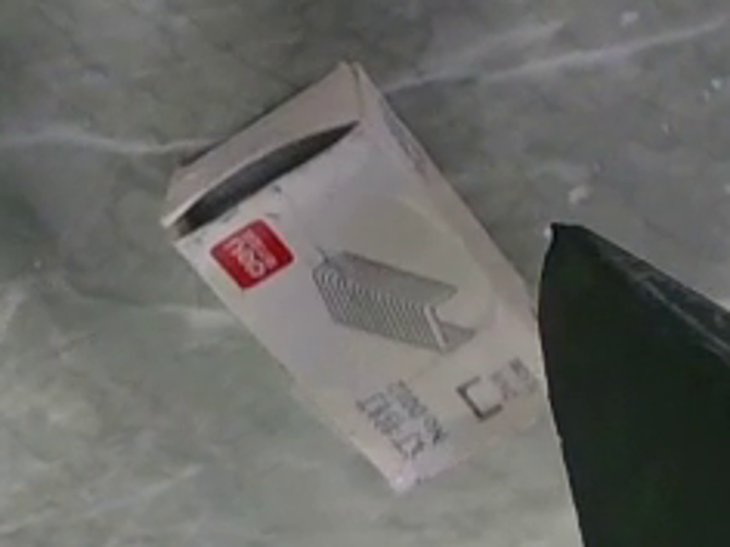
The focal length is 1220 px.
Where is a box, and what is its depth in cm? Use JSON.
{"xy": [317, 220], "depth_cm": 15.5}
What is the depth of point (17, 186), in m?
0.170
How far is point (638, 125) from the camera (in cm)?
16.8
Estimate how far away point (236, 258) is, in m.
0.157
